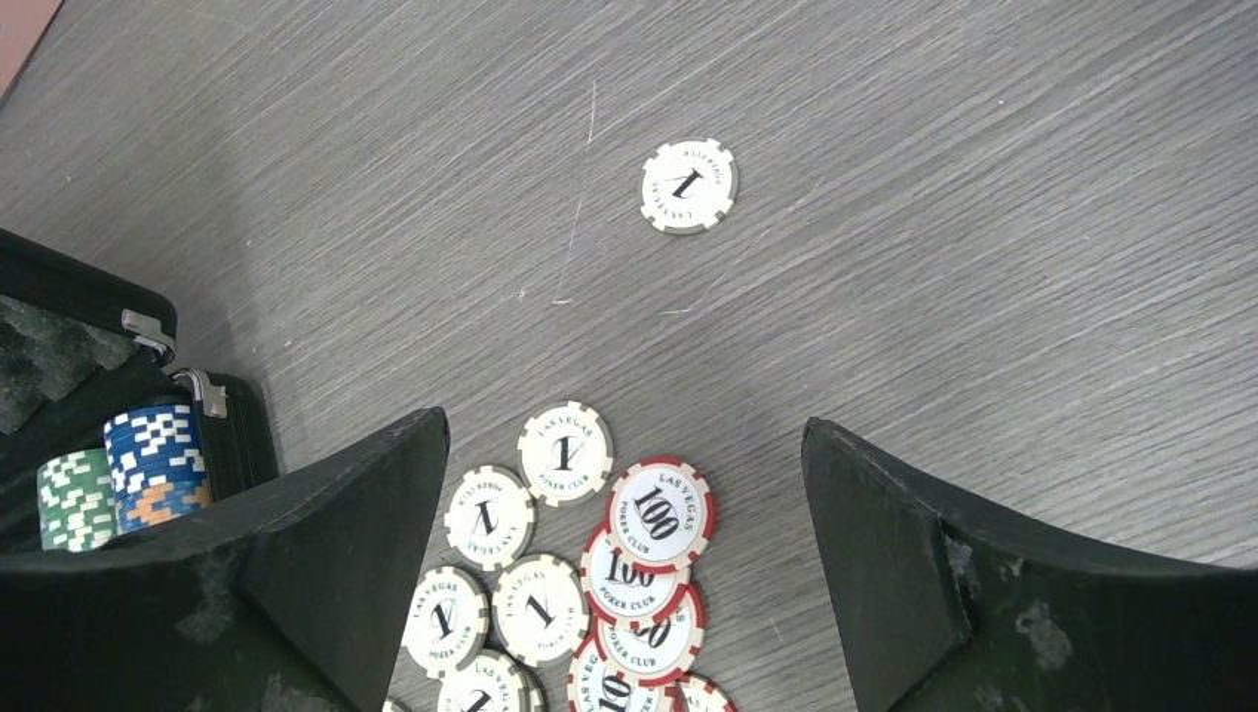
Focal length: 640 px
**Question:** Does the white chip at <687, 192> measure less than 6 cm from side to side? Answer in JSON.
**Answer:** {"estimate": true}

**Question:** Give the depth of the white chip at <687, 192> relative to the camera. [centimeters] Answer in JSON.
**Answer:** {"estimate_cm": 24.4}

